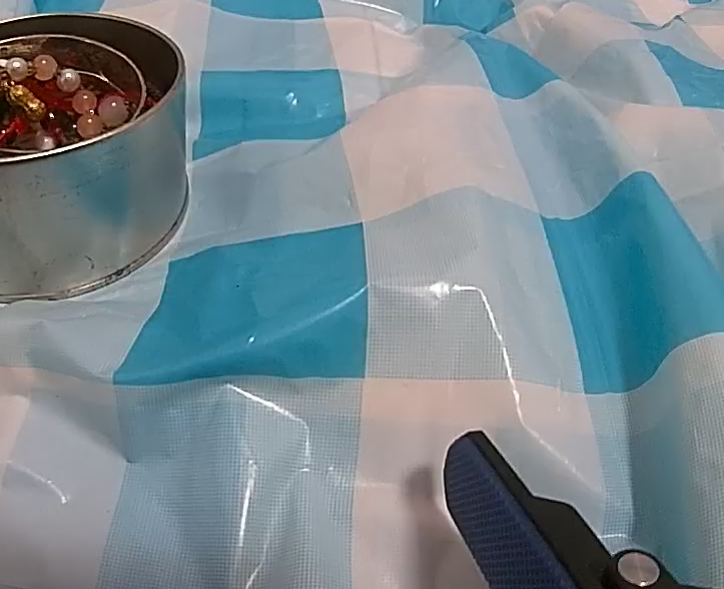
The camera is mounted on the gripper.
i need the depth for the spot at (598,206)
Estimated at 16.9 cm.

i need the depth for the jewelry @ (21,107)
Estimated at 15.6 cm.

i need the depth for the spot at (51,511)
Estimated at 11.7 cm.

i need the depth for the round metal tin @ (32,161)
Estimated at 12.6 cm.

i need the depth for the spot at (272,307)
Estimated at 13.9 cm.

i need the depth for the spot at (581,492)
Estimated at 12.6 cm.

